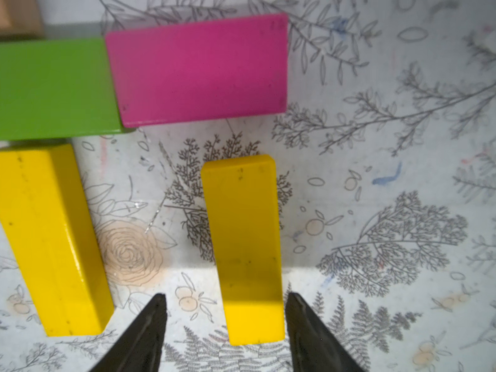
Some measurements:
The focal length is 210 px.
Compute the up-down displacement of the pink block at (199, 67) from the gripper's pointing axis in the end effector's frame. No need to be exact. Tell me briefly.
Move 4 inches up.
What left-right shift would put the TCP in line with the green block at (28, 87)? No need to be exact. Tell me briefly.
Best guess: 3 inches to the left.
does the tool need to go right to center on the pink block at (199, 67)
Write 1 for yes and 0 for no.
0
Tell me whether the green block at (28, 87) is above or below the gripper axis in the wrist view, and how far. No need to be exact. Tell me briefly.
3 inches up relative to the gripper axis.
